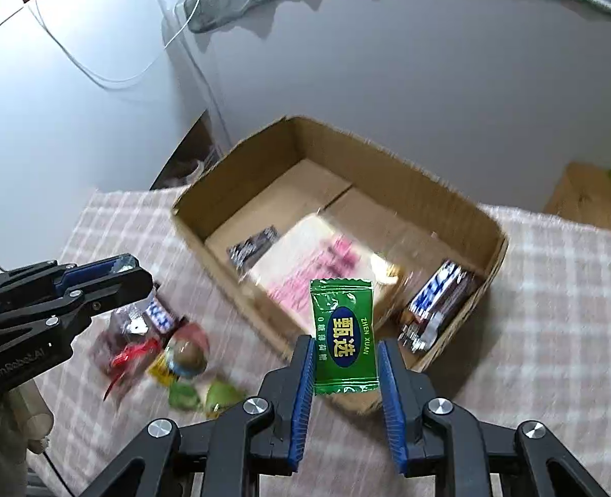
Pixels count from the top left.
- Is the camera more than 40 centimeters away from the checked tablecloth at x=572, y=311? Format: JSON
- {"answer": false}
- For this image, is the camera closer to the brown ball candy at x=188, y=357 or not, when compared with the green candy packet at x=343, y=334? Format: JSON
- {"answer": false}
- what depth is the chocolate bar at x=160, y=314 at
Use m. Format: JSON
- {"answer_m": 0.277}
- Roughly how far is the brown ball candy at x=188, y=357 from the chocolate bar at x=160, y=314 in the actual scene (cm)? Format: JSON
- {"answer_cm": 5.6}
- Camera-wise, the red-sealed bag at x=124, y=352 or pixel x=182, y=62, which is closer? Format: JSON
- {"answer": "red-sealed bag at x=124, y=352"}
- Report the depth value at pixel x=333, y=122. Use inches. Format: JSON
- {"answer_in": 28.6}
